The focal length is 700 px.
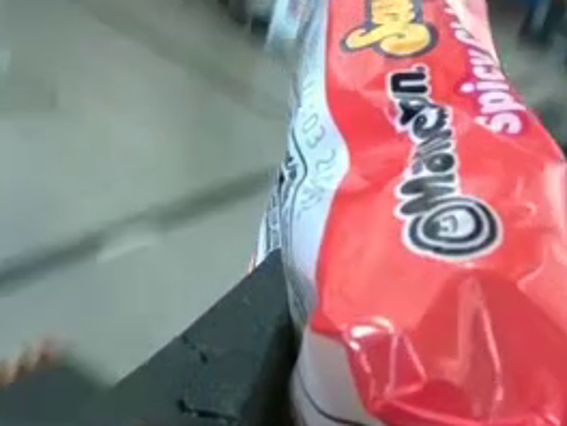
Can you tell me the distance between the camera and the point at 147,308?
1.908m

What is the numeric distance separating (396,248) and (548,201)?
0.056 feet

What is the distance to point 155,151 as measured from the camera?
8.699 ft

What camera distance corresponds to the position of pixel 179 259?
7.015ft

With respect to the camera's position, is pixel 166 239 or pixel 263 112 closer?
pixel 166 239

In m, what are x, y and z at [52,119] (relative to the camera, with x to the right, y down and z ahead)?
(-0.856, -0.352, 2.627)

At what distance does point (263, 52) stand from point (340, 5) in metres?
3.974

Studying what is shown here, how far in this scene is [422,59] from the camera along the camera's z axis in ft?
0.284

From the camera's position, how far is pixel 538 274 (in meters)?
0.063

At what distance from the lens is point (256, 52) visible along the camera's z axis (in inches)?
155.24

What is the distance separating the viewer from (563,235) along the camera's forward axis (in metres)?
0.068

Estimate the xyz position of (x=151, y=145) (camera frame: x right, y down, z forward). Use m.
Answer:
(-0.499, -0.262, 2.679)

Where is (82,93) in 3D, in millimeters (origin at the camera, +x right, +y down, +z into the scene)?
(-818, -493, 2874)

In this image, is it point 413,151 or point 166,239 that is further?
point 166,239

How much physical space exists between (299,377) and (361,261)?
1.4 centimetres

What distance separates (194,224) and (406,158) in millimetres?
2254

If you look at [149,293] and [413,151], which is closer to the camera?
[413,151]

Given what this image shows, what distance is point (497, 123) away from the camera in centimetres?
7.7

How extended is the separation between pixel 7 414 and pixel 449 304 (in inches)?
63.55

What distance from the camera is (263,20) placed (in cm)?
423.6

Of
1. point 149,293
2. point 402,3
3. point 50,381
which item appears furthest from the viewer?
point 149,293

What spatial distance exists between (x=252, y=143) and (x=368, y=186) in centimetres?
289.6

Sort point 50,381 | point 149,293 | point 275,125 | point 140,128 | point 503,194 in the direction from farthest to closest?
point 275,125 → point 140,128 → point 149,293 → point 50,381 → point 503,194
